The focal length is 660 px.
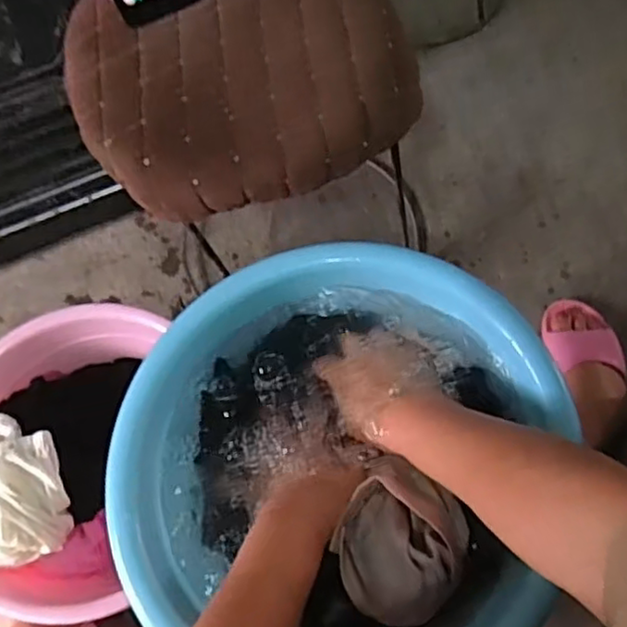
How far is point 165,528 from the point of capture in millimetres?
519

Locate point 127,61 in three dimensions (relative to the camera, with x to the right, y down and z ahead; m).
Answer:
(-0.160, -0.221, 0.600)

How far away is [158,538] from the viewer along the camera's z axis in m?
0.51

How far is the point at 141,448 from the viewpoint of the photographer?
1.700 ft

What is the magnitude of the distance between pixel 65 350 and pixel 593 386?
689 millimetres

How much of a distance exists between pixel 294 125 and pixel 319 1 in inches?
4.97

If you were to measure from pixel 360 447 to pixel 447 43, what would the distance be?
2.692ft

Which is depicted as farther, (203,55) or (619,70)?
(619,70)

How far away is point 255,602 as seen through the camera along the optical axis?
0.40m

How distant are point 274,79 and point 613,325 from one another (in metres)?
0.63

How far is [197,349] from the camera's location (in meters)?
0.55

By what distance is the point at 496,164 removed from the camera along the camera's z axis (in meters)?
1.00

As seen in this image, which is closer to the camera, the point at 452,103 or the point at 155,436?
the point at 155,436

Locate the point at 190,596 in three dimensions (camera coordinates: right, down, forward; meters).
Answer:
(-0.088, 0.209, 0.497)

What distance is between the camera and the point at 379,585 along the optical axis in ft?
1.54

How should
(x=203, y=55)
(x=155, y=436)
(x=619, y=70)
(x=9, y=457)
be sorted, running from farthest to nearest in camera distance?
(x=619, y=70) → (x=9, y=457) → (x=203, y=55) → (x=155, y=436)

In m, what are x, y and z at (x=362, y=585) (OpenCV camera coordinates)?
(0.037, 0.200, 0.481)

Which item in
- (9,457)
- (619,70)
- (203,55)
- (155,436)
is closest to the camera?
(155,436)

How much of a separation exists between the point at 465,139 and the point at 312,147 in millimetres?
538

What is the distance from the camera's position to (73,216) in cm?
101.1

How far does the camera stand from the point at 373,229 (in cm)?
101.2

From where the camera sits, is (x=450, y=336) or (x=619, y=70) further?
(x=619, y=70)

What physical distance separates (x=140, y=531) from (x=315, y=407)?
0.523ft
